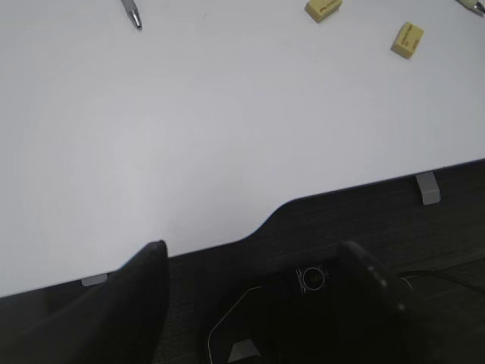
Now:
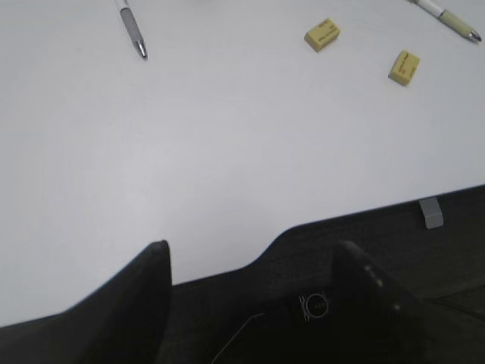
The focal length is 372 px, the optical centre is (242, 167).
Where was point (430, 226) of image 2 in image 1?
[426, 202]
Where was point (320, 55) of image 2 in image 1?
[322, 27]
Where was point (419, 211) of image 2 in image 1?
[415, 187]
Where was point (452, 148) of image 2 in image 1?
[452, 123]
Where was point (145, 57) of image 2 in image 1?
[139, 27]
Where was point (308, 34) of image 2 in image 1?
[308, 4]
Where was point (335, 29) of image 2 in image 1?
[337, 0]
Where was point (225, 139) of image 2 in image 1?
[223, 112]
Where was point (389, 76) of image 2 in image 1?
[392, 48]
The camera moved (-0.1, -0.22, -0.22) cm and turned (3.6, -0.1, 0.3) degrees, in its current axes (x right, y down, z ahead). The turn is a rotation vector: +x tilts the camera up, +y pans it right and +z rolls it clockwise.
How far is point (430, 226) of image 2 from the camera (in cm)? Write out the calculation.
In image 1: (426, 202)
Lens distortion: small
Without the rotation = (426, 202) rotated by (-3.6, 0.1, -0.3) degrees = (429, 225)
Parallax in x = 429 - 430 = -1 px, too small to triangulate
Depth ≈ 119.0 cm
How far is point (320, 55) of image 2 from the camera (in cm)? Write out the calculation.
In image 1: (322, 27)
Lens distortion: small
Without the rotation = (322, 27) rotated by (-3.6, 0.1, -0.3) degrees = (320, 53)
Parallax in y = 53 - 55 = -2 px, too small to triangulate
Depth ≈ 39.1 cm
